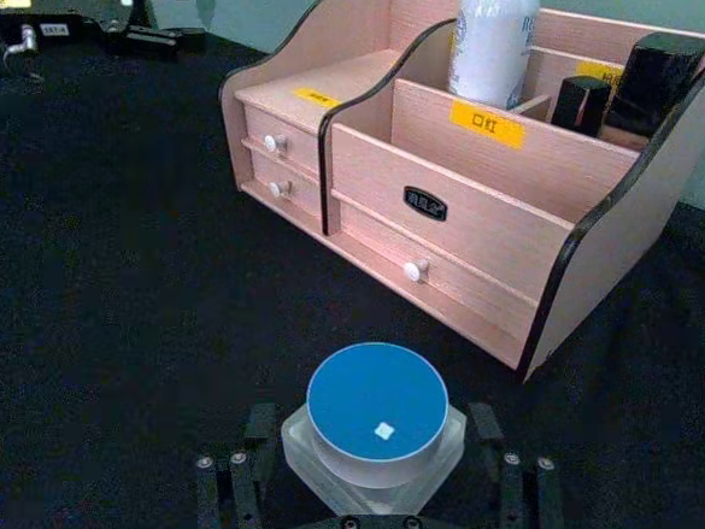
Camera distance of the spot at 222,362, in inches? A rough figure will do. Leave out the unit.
11

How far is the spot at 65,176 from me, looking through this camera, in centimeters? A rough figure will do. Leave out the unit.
43

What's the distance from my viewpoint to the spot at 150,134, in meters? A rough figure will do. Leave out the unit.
0.51

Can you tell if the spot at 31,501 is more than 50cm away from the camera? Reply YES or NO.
NO.

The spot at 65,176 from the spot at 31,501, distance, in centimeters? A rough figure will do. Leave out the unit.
32

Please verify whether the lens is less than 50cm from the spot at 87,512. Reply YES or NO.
YES.

